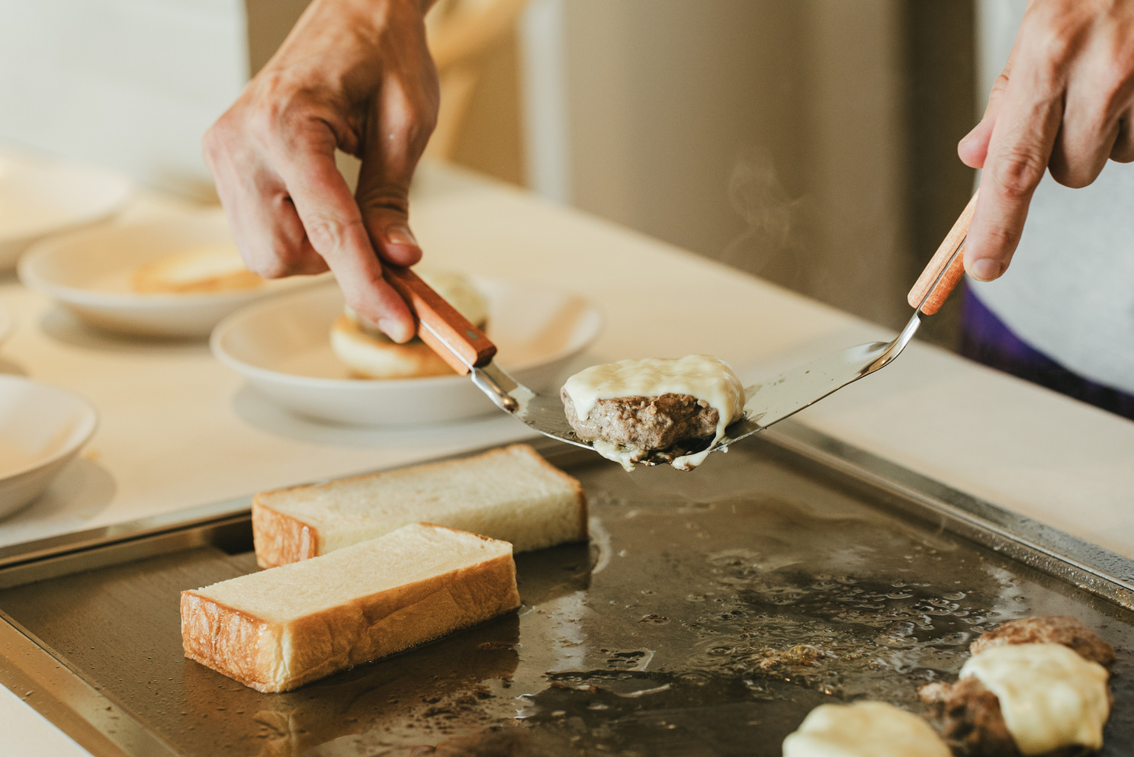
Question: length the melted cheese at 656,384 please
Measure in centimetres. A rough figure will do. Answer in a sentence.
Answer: The longest side of the melted cheese at 656,384 is approximately 7 cm.

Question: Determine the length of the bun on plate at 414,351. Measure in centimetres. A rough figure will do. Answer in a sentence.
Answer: At its longest, the bun on plate at 414,351 measures roughly 8 cm.

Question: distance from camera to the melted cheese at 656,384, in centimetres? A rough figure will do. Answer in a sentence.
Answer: The depth of the melted cheese at 656,384 is 73 cm.

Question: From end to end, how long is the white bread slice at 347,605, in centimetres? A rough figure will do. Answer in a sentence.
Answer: The longest measurement of the white bread slice at 347,605 is around 13 cm.

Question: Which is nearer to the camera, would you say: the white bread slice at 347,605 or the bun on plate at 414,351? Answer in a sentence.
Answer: Of the white bread slice at 347,605 and the bun on plate at 414,351, the lower depth value goes to the white bread slice.

